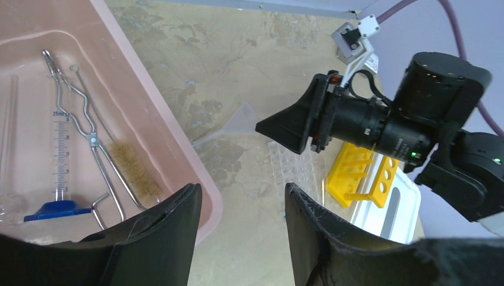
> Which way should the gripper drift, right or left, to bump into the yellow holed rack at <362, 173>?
right
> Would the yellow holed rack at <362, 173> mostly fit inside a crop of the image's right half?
yes
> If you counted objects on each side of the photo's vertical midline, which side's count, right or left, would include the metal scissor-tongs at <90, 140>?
left
